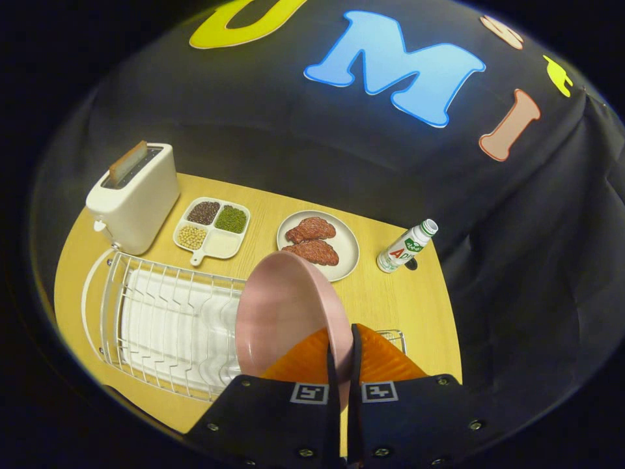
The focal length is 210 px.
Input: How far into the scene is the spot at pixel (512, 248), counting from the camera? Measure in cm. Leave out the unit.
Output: 53.9
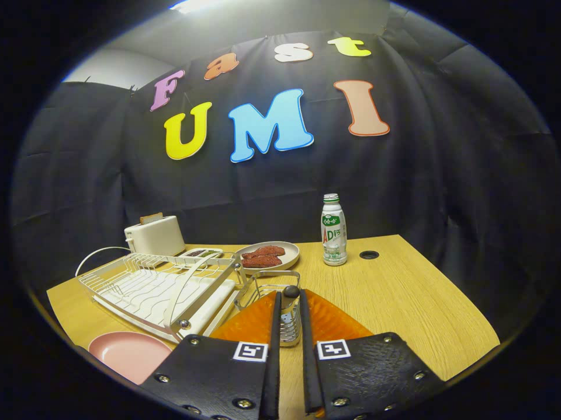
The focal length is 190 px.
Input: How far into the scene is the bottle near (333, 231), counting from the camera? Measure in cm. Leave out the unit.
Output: 42.9
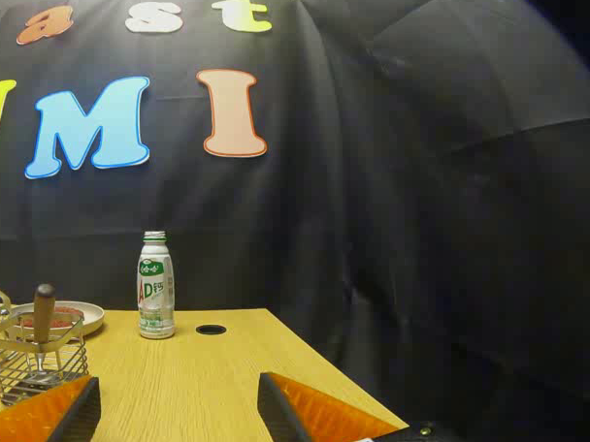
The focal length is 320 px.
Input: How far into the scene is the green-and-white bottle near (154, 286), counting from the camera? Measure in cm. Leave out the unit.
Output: 43.9
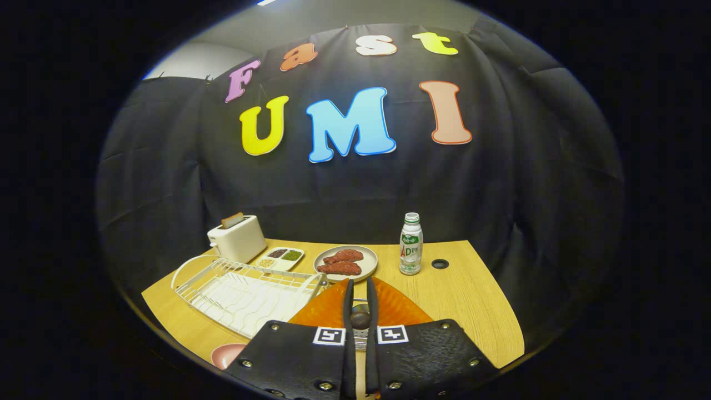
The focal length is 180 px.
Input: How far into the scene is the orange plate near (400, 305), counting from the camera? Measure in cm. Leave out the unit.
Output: 9.4
